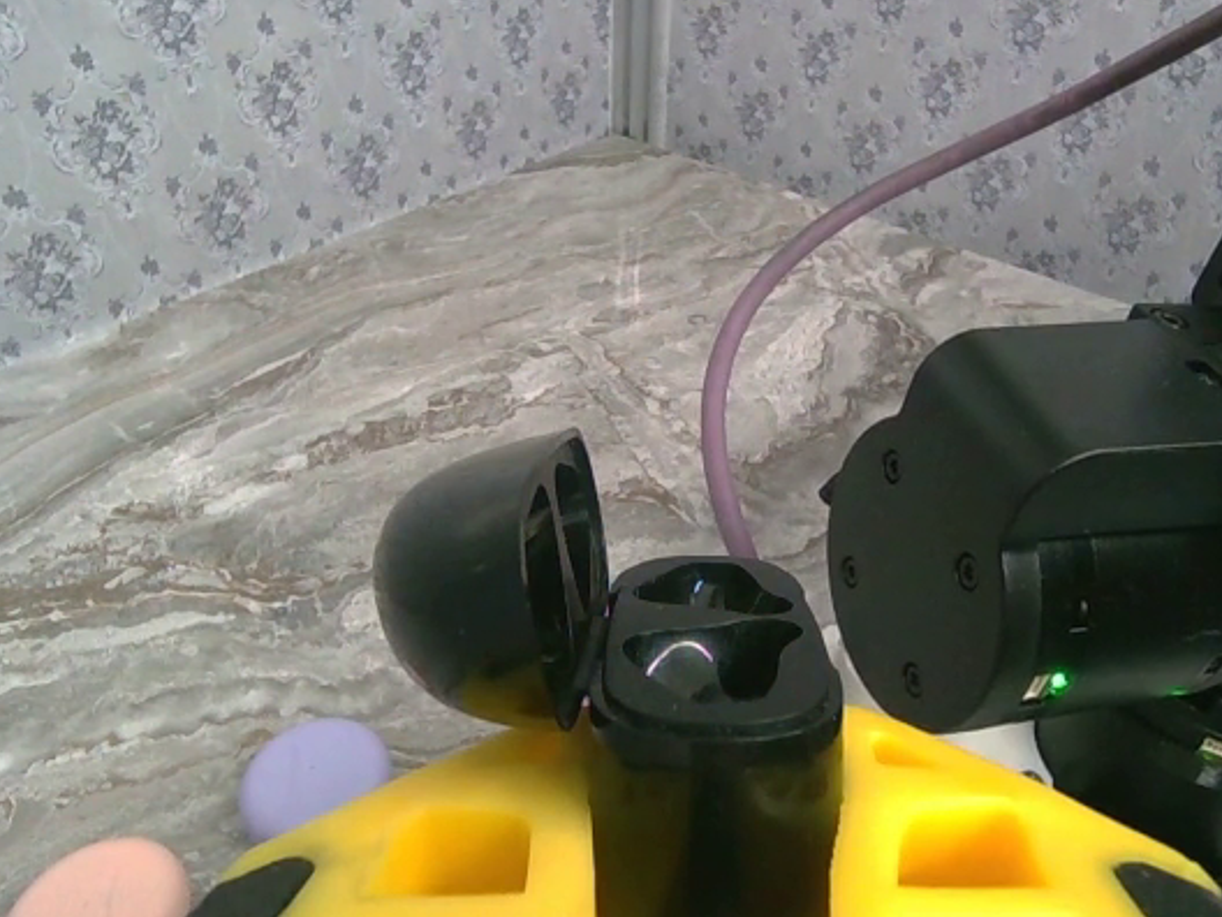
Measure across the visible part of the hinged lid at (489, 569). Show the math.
Actual size: about 2.2 cm
Opposite edges: (475, 455), (509, 724)
Apparent size = sqrt((509 - 475)^2 + (724 - 455)^2) = 271 px
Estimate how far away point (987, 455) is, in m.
0.141
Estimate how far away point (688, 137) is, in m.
0.915
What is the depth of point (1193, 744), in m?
0.195
